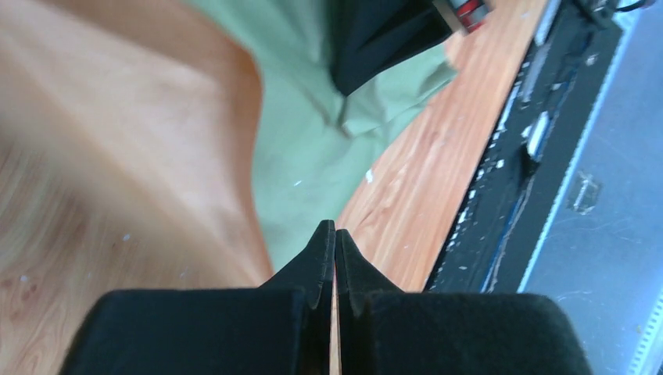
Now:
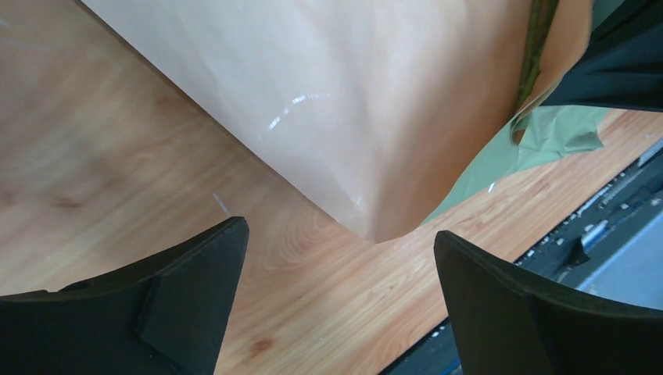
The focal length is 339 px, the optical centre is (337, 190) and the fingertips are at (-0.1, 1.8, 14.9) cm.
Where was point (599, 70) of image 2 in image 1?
[363, 45]
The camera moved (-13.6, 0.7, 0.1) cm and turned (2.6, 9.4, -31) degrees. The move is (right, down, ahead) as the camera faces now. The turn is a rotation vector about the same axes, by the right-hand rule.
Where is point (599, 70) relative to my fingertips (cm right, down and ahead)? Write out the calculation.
In image 1: (363, 45)
Lens distortion: small
Without the rotation = (363, 45) rotated by (-2.6, -9.4, 31) degrees = (375, 83)
Parallax in x = 375 - 599 = -224 px
Pixels from centre = 375 - 337 = 38 px
Depth = (focal length * move right - pixels from centre * move ahead) / parallax = (339 * (-13.6) - 38 * 0.1) / (-224) = (-4610.4 - 3.8) / (-224) = -4614.2 / (-224) = 20.6 cm
Right of the camera: about 16.2 cm
Down from the camera: about -7.4 cm
Offset = (right, down, depth) - fingertips = (16.2, -7.4, 20.6) - (-0.1, 1.8, 14.9) = (16.3, -9.2, 5.7) cm
Would closing now pinch that exact spot? no
